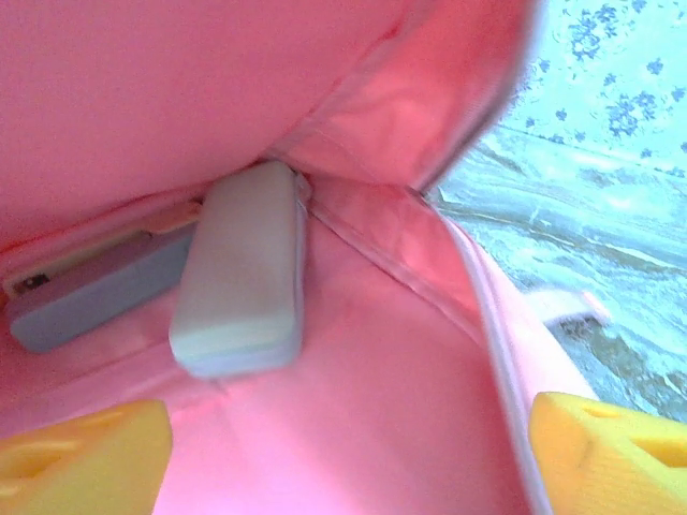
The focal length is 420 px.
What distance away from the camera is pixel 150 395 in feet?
0.666

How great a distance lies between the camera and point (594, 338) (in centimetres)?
29.9

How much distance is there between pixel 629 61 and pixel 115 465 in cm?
46.3

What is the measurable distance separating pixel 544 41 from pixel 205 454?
438 mm

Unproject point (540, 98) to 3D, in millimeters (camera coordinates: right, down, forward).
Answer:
(201, -164, 430)

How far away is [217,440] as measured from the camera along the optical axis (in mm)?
190

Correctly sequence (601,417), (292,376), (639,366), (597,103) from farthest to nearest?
(597,103) > (639,366) > (292,376) > (601,417)

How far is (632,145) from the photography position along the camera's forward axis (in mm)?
407

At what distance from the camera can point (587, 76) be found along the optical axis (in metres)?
0.392

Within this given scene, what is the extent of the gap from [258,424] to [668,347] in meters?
0.284

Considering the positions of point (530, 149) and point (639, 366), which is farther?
point (530, 149)

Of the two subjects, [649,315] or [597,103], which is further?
[597,103]

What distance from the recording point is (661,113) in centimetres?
37.8

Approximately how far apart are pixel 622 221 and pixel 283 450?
0.343m

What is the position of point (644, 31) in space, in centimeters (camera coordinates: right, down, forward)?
(24.9, -18.8, 34.7)

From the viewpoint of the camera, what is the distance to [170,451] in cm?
9.5

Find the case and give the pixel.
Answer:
(242, 268)

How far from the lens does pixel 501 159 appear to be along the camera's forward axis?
0.422 meters
